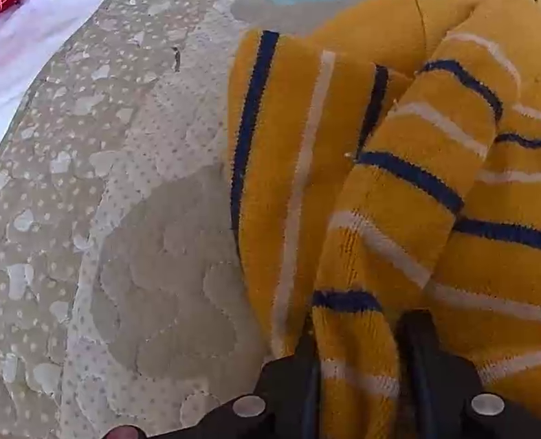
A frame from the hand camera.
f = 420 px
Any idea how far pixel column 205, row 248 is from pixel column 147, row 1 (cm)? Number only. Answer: 20.1
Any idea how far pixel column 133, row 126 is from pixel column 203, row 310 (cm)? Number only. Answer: 9.9
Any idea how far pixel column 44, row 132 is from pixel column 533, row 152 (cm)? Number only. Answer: 22.6
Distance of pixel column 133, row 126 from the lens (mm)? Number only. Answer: 192
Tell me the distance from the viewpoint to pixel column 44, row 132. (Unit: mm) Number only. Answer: 202
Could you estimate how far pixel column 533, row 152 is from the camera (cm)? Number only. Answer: 11.4
